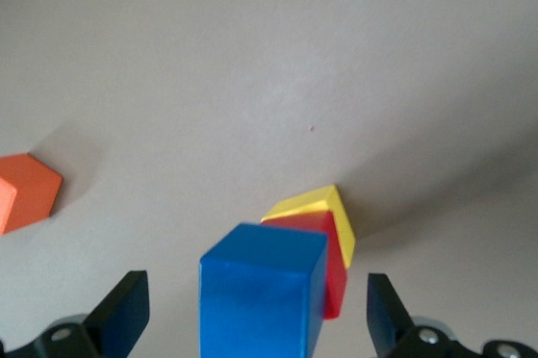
distance, fingertips to the matte blue cube at pixel 262,304: 0.6 inches
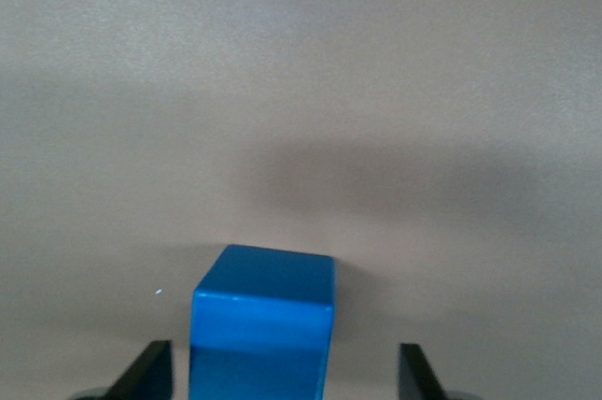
distance, fingertips to the blue cube: 1.2 inches
